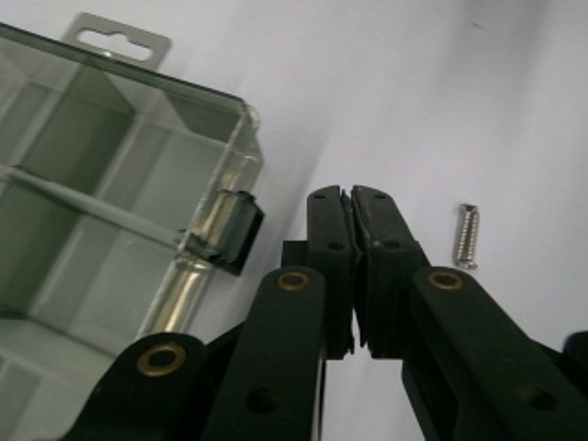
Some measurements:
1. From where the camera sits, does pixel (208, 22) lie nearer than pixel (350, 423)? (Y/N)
N
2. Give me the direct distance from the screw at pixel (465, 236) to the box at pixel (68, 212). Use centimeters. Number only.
15.8
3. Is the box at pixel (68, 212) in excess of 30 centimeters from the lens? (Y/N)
N
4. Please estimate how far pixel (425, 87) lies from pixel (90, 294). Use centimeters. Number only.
16.6
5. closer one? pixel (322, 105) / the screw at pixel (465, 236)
screw at pixel (465, 236)
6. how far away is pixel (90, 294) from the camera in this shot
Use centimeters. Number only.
16.3
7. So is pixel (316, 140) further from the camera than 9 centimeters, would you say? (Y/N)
Y
